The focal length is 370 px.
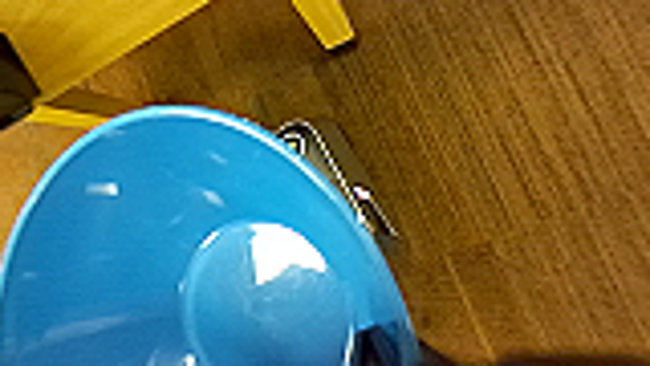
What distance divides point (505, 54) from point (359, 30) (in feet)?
1.201

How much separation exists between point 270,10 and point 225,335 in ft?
3.431

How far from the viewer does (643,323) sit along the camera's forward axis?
0.784 m

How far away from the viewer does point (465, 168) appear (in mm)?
894

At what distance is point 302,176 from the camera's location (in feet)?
0.446

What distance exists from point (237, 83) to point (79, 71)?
0.693 meters

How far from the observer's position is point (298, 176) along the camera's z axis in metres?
0.139

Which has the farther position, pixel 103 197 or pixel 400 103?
pixel 400 103

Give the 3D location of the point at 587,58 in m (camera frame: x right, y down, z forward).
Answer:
(0.577, -0.274, 0.802)

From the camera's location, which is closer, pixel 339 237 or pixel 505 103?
pixel 339 237

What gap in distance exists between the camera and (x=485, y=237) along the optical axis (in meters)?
0.885

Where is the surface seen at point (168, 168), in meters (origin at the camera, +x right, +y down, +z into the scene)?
(-0.071, -0.007, 0.168)

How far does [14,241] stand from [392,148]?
2.819 ft

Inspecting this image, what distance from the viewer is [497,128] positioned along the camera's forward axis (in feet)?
2.842

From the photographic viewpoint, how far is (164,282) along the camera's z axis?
197 millimetres

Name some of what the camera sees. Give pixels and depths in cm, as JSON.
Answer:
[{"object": "wooden floor", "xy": [522, 168], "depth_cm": 85.3}, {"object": "blue bowl", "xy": [197, 254], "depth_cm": 20.3}]

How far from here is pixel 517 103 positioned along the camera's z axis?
33.50 inches

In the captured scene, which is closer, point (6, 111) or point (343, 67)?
point (6, 111)
